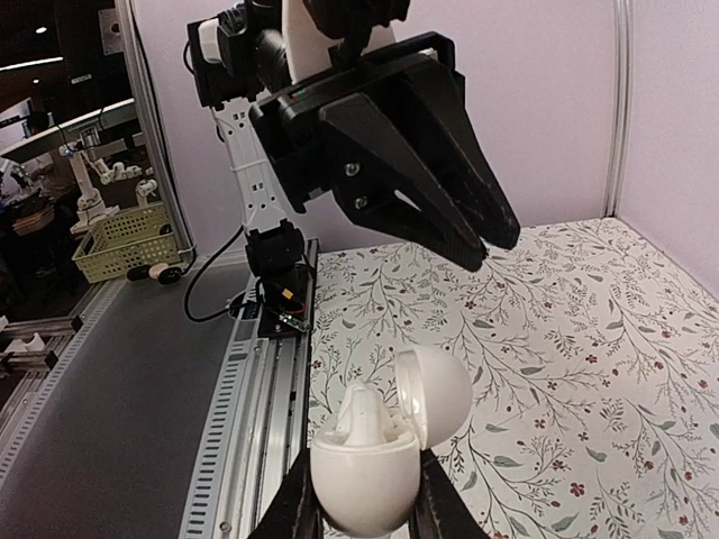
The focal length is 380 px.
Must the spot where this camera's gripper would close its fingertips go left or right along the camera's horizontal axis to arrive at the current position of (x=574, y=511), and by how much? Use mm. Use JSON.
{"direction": "right", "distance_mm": 206}

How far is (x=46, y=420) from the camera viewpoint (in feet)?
1.419

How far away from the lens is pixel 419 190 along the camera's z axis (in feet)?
0.427

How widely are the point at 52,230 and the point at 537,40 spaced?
3.512m

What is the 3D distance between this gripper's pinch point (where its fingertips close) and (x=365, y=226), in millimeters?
112

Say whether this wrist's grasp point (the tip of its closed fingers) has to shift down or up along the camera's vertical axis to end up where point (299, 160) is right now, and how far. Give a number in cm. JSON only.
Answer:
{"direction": "up", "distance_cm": 9.8}

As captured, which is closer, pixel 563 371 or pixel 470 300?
pixel 563 371

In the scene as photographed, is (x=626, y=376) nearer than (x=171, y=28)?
Yes

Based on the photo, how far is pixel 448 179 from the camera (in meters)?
0.138

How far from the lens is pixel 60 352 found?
0.580m

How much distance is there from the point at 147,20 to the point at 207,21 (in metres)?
0.363

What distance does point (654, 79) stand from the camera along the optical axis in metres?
0.565

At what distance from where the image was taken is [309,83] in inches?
5.86

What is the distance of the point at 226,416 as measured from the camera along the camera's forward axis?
44.3 centimetres

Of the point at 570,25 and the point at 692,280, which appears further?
the point at 570,25

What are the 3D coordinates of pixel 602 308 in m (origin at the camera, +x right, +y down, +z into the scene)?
(0.385, 0.065, 0.524)

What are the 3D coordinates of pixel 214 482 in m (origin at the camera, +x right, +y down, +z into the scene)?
(-0.163, 0.239, 0.359)

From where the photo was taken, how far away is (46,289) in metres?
2.509

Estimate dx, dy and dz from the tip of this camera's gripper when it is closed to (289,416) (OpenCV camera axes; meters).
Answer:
(-0.089, 0.130, 0.349)

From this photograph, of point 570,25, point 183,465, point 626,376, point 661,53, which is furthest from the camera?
point 570,25

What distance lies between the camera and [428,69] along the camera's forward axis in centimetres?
13.9

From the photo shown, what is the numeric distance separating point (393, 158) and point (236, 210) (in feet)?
2.375

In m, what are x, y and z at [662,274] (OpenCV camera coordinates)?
(0.566, 0.013, 0.565)

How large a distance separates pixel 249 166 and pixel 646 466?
0.614 meters

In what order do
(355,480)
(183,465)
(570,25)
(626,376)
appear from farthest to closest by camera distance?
1. (570,25)
2. (626,376)
3. (183,465)
4. (355,480)

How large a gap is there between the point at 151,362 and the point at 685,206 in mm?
1016

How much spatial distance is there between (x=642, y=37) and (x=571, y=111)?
9.81 inches
